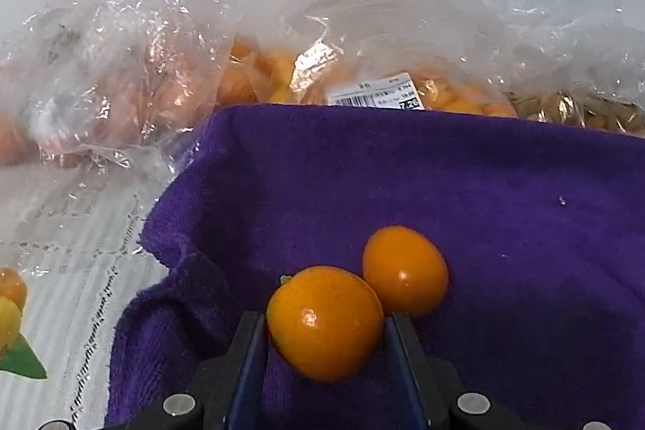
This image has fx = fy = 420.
* **width across the small orange fruit at (325, 321):** 3.1 cm.
* **estimated 3D distance, the small orange fruit at (325, 321) to the purple towel at (566, 315):** 12.5 cm.
* **which nearer the small orange fruit at (325, 321) or the purple towel at (566, 315):** The small orange fruit.
